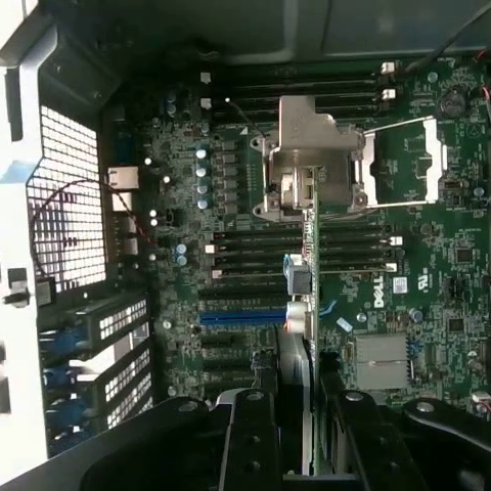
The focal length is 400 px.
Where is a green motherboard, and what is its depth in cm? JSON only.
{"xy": [404, 324], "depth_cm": 33.7}
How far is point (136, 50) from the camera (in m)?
0.30
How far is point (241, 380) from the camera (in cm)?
34.3
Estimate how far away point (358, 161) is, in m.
0.32
